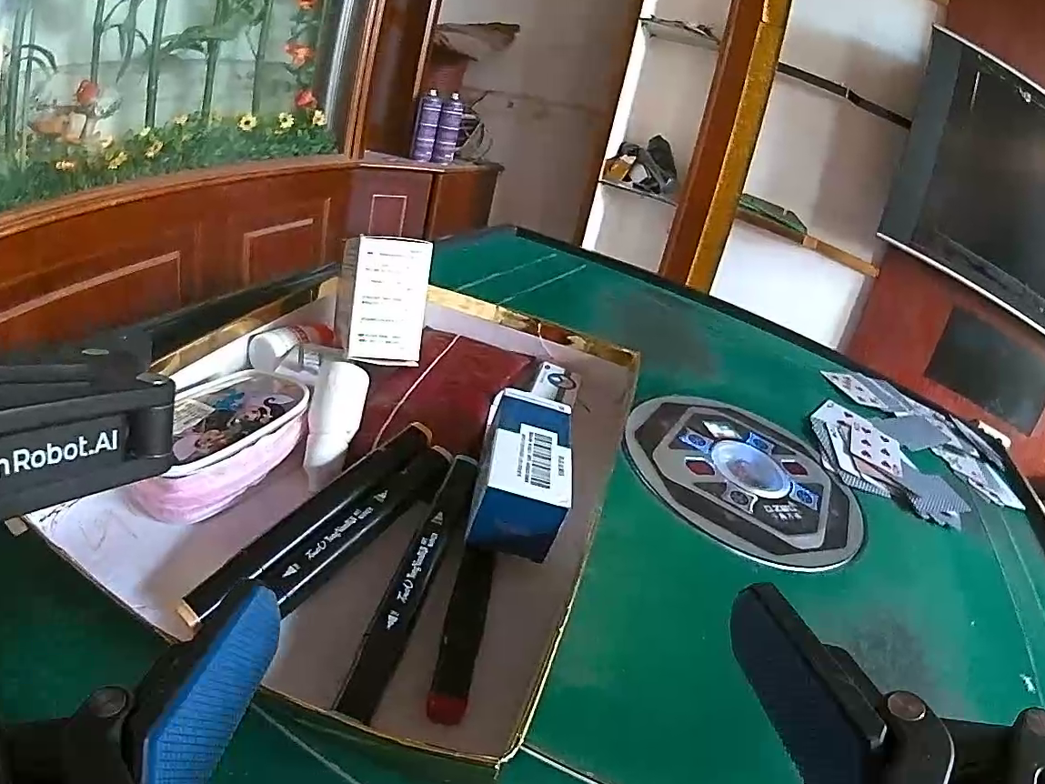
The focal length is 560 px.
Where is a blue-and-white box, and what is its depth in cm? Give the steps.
Position in the image: (525, 479)
Edges: (481, 466), (571, 484)
Apparent size = sqrt((571 - 481)**2 + (484 - 466)**2) = 92 px
Real size ~ 3.7 cm
Depth = focal length * real size / apparent size = 560 * 3.7 / 92 = 22.5 cm
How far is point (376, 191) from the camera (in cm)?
141.8
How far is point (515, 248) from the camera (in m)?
0.72
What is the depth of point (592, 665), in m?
0.21
